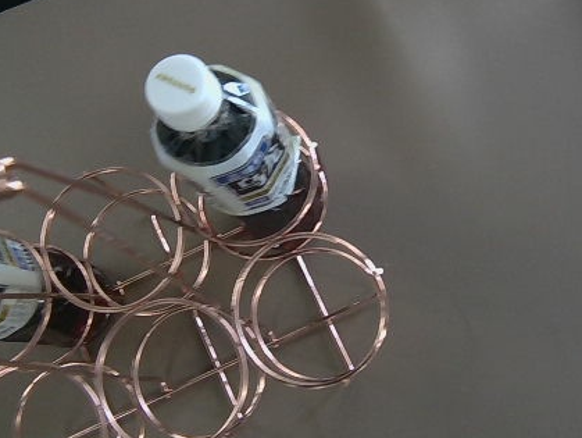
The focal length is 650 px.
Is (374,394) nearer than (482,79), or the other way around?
(374,394)

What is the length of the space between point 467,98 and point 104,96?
0.939 ft

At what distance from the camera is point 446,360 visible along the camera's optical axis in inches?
17.79

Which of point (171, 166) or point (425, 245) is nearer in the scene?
point (171, 166)

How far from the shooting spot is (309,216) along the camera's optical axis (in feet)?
1.41

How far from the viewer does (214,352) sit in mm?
473

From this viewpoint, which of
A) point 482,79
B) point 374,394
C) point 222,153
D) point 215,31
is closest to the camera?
point 222,153

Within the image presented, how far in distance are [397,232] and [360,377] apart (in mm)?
108

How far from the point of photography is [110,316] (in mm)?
486

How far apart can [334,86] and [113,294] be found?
229mm

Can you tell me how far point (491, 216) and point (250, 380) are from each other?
0.693 feet

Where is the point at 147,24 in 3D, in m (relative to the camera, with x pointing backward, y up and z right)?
(-0.535, 0.159, -0.117)

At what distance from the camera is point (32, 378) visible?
487 mm

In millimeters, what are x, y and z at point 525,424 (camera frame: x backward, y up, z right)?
(-437, -141, 161)

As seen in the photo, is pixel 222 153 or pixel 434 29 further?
pixel 434 29

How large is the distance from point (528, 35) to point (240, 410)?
35.3 centimetres

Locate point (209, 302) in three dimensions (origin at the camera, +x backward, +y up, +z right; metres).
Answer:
(-0.467, -0.060, -0.059)

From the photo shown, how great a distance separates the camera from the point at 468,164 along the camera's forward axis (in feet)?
1.57

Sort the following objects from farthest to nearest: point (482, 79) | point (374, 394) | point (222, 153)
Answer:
point (482, 79), point (374, 394), point (222, 153)

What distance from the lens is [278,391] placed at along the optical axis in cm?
46.2

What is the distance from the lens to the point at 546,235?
46.0 centimetres

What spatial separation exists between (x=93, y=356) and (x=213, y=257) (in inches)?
4.53

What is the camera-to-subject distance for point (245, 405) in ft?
1.52
